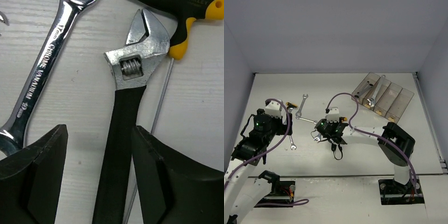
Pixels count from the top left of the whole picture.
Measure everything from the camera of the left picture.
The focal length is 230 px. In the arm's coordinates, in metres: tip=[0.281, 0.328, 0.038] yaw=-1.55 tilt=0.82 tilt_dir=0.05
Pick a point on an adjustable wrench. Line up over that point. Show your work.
Adjustable wrench: pixel (122, 134)
Where the gripper would land: (100, 123)
Gap right in the image ≈ 0.018 m
Gap up in the image ≈ -0.008 m
Image right, in the arm's axes = (cos(yaw), sin(yaw)) = (cos(-1.55), sin(-1.55)) = (0.021, -1.000)
Image up, in the arm's axes = (-sin(yaw), cos(yaw)) = (1.000, 0.021)
Move = gap right * image right + gap up * image up = 0.018 * (0.021, -1.000) + (-0.008) * (1.000, 0.021) = (-0.008, -0.018) m
Goal = tip + move = (0.281, 0.328) + (-0.008, -0.018) = (0.273, 0.310) m
Distance to move = sqrt((-0.008)^2 + (-0.018)^2) = 0.01970 m
Lined up before moving (within 0.02 m)? 0.01970 < 0.02, so yes
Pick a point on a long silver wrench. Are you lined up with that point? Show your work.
Long silver wrench: pixel (45, 59)
Where the gripper would land: (100, 123)
Gap right in the image ≈ -0.042 m
Gap up in the image ≈ 0.051 m
Image right, in the arm's axes = (cos(yaw), sin(yaw)) = (cos(-1.55), sin(-1.55)) = (0.021, -1.000)
Image up, in the arm's axes = (-sin(yaw), cos(yaw)) = (1.000, 0.021)
Move = gap right * image right + gap up * image up = -0.042 * (0.021, -1.000) + 0.051 * (1.000, 0.021) = (0.050, 0.043) m
Goal = tip + move = (0.281, 0.328) + (0.050, 0.043) = (0.331, 0.371) m
Distance to move = sqrt(0.050^2 + 0.043^2) = 0.066 m
Lined up (within 0.02 m)? 0.066 >= 0.02, so no
